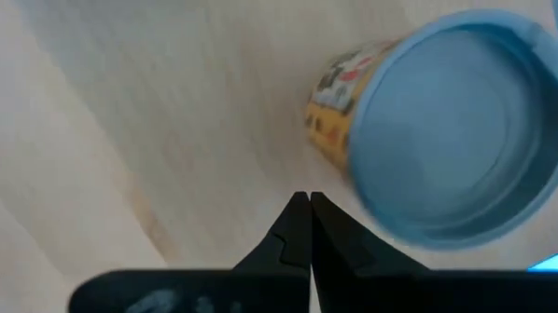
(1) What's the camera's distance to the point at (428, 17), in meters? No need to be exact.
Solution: It's 0.28 meters away.
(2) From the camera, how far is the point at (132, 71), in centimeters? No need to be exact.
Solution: The camera is 25 centimeters from the point at (132, 71).
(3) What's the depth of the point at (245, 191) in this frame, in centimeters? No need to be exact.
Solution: 29 centimeters.
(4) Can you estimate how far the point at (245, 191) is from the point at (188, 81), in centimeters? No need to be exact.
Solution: Looks like 11 centimeters.
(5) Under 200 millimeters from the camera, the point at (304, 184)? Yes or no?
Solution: no
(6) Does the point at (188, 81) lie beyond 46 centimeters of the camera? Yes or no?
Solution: no
